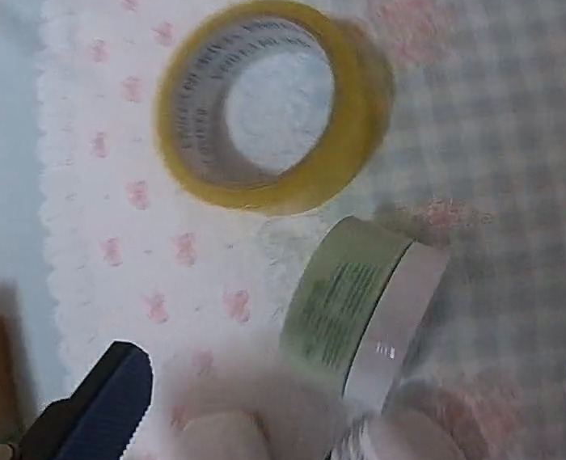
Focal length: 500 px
From where the camera sits, does the point at x=65, y=225 lie nearer than the green-lidded round jar at x=356, y=310? -> nope
How much distance separates the camera from the yellow tape roll at x=272, y=104? Give it in cm. Leave out the unit. -> 22.9
Given 40 cm, is the point at x=332, y=434 nearer the camera than that? -> yep
What's the distance from my viewpoint to the point at x=354, y=457? Give it in cm. Leave out the unit. -> 16.7
How far from the camera would you say the point at x=256, y=213 is? Give it in cm. Leave out the unit. -> 22.9
Between the point at x=216, y=377 and the point at x=33, y=32, which is at greater depth? -> point at x=33, y=32
How far is the point at x=475, y=426 from where the picture was taken? Give it in cm. Leave out the unit. -> 19.2
